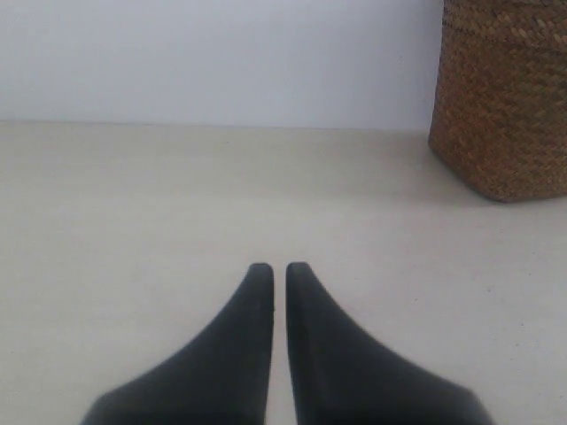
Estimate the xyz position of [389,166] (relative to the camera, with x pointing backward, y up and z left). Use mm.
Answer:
(-575, 35, -142)

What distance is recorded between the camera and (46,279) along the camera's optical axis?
0.386 metres

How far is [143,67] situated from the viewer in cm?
63.1

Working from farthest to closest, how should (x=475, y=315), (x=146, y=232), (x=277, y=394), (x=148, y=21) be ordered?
(x=148, y=21) → (x=146, y=232) → (x=475, y=315) → (x=277, y=394)

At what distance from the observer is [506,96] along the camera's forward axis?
438 mm

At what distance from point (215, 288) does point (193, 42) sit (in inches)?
14.80

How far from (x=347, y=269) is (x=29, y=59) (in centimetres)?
54.5

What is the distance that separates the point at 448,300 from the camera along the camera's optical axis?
0.374m

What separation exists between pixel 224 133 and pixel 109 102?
181mm

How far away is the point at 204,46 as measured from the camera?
611 millimetres

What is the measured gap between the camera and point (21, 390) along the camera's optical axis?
295 mm

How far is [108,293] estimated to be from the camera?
37.3 centimetres

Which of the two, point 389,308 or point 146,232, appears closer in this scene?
point 389,308

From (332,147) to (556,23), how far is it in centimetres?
30.4

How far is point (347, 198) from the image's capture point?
50.7 cm

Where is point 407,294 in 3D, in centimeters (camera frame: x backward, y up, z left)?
(-37.9, -8.8, -10.8)

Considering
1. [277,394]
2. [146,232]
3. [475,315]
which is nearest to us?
[277,394]

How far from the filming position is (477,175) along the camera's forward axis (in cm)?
49.9

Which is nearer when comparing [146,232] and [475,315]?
[475,315]

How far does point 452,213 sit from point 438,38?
25.7 centimetres

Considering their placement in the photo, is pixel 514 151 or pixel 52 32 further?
pixel 52 32

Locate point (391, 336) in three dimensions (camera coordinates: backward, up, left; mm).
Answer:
(-340, -112, -85)

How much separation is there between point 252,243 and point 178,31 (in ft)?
1.108
